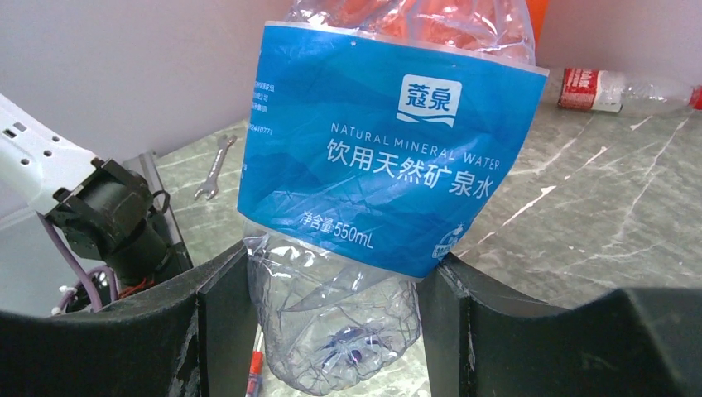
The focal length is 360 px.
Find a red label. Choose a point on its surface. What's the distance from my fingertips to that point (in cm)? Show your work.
Where the fingertips would meet: at (343, 242), depth ≈ 14.9 cm
Red label: at (579, 94), depth ≈ 53.5 cm
Forward = object depth - fingertip depth = 53.5 - 14.9 = 38.6 cm
Right of the fingertips ≈ 33.9 cm
Down from the fingertips ≈ -17.2 cm
Distance = √(forward² + right² + down²) = √(38.6² + 33.9² + (-17.2)²) = 54.2 cm
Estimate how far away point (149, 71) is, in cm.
59.8
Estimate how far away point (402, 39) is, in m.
0.09
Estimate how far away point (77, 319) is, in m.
0.05
